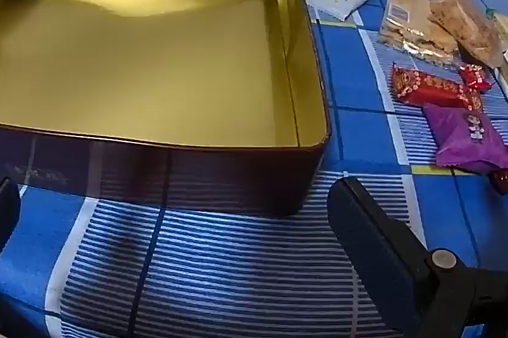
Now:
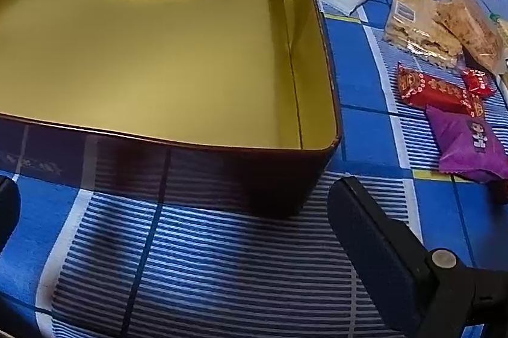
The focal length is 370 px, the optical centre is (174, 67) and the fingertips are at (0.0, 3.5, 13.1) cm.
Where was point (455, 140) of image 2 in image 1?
[452, 133]
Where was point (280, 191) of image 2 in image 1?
[277, 189]
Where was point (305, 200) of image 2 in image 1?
[303, 198]
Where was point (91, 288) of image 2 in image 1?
[97, 290]
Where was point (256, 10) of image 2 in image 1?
[252, 21]
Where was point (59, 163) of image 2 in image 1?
[65, 172]
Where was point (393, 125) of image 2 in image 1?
[391, 123]
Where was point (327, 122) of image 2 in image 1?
[318, 119]
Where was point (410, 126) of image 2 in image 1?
[408, 123]
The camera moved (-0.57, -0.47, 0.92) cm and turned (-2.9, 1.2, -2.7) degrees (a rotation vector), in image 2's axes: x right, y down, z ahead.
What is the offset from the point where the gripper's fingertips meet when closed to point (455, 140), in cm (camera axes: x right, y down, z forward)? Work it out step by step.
Same point in image 1: (452, 133)
Lens distortion: too large to triangulate
Depth ≈ 16.6 cm
Right of the camera ≈ 16.4 cm
Down from the camera ≈ 4.2 cm
Offset = (right, down, depth) - fingertips = (16.4, 4.2, 16.6) - (0.0, 3.5, 13.1) = (16.4, 0.7, 3.5) cm
Between the fingers? no
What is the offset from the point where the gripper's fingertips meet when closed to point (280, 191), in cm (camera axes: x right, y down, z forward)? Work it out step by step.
Same point in image 1: (277, 189)
Lens distortion: noticeable, but triangulation still works here
Corrected for the turn = (277, 189) rotated by (2.9, -1.2, 2.7) degrees = (262, 172)
Parallax in y = 172 - 191 = -19 px
Pixels from centre = 172 - 67 = 105 px
Depth = (focal length * move down - pixels from centre * move ahead) / parallax = (370 * (-0.47) - 105 * 0.92) / (-19) = (-173.9 - 96.6) / (-19) = -270.5 / (-19) = 14.2 cm
Right of the camera ≈ 4.4 cm
Down from the camera ≈ 5.1 cm
Offset = (right, down, depth) - fingertips = (4.4, 5.1, 14.2) - (0.0, 3.5, 13.1) = (4.4, 1.6, 1.1) cm
Between the fingers? no
